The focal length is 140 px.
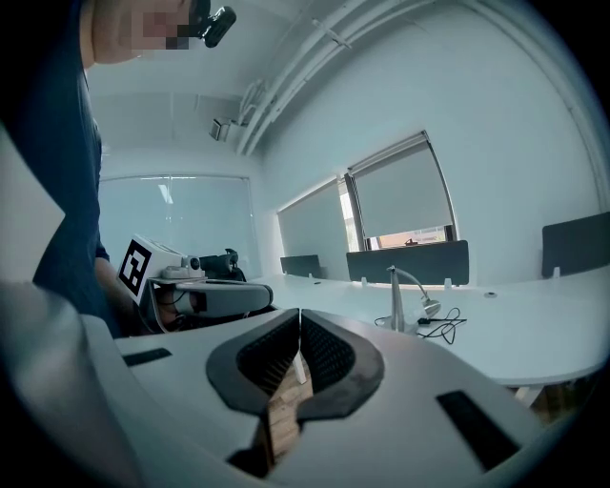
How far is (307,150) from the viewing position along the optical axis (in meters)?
1.527

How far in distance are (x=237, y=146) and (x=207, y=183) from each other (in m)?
0.804

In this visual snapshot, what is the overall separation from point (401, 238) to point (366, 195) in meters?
0.571

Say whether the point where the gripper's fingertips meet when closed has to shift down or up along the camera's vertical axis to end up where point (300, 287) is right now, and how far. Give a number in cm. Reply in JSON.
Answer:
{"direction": "down", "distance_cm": 36.8}

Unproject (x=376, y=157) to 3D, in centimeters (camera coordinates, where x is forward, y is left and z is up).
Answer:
(104.8, -61.8, 71.1)

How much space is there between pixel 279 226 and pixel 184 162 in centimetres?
178.9

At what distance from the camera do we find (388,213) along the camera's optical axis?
106.5 centimetres

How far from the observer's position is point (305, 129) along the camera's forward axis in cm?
150.4

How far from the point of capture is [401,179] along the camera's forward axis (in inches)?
37.17

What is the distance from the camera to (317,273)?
4.795 feet

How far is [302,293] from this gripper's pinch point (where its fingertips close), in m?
1.078

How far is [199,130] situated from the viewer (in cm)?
168.6

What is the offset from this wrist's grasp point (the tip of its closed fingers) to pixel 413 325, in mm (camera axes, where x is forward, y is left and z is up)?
(284, -388, -242)

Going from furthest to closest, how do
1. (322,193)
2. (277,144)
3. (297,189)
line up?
1. (277,144)
2. (297,189)
3. (322,193)

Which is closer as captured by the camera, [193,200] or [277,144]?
[193,200]

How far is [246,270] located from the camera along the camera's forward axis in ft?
6.598

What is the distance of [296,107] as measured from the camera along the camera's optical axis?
1565 millimetres

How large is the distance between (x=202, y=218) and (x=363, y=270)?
204.1cm

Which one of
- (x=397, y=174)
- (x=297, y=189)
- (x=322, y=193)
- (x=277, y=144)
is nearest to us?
(x=397, y=174)

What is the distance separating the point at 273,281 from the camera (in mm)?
1676

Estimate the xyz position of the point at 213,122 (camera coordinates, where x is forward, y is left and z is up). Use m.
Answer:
(1.560, 1.338, 1.765)

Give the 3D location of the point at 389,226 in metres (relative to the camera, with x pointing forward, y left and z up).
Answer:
(1.070, -0.693, 0.122)

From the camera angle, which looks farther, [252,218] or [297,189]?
[252,218]

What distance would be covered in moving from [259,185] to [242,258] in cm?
122.8

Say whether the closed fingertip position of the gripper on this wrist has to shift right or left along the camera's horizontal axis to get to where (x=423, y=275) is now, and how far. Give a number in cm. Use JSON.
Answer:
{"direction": "right", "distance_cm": 70.6}

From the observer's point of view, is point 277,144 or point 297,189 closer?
point 297,189

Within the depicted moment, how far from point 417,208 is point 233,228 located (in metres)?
2.163
